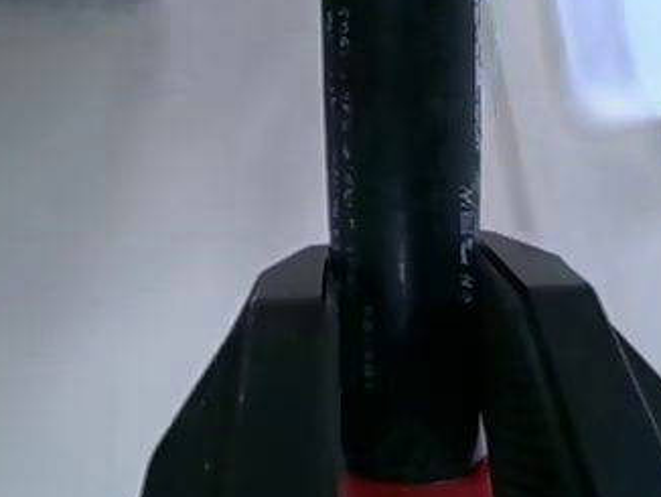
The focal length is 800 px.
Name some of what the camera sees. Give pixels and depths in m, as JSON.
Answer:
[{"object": "slim black marker", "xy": [402, 17], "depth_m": 0.086}]

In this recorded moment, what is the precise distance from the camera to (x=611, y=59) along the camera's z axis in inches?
9.76

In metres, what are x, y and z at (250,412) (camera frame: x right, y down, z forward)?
(-0.006, 0.013, 0.066)

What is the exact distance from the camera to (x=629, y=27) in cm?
25.0

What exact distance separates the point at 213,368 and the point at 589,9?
0.213 m

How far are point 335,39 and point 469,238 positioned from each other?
27 millimetres

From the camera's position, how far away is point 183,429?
70 mm

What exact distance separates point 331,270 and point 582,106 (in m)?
0.187

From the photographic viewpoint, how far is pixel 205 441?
0.223ft

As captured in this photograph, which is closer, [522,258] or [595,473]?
[595,473]

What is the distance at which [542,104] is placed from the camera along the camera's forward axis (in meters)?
0.261

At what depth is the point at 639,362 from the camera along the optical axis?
7.4 centimetres

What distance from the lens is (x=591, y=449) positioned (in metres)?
0.062

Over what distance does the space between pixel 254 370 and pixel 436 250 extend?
0.028 metres

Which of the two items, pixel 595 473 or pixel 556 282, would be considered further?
pixel 556 282

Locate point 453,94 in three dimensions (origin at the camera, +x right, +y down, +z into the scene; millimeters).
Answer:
(14, -17, 88)

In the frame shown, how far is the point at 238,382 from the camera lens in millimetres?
72
